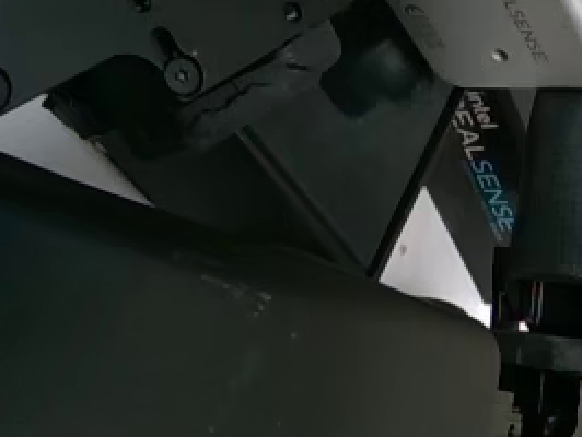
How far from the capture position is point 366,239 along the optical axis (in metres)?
0.145

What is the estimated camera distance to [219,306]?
69 millimetres

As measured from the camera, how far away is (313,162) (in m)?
0.136

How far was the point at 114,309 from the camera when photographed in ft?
0.209

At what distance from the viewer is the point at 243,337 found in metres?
0.071

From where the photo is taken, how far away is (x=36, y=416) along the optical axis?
0.060 meters

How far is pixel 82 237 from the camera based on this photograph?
0.203ft

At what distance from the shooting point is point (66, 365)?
6.2 centimetres

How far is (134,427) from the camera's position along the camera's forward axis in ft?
0.214
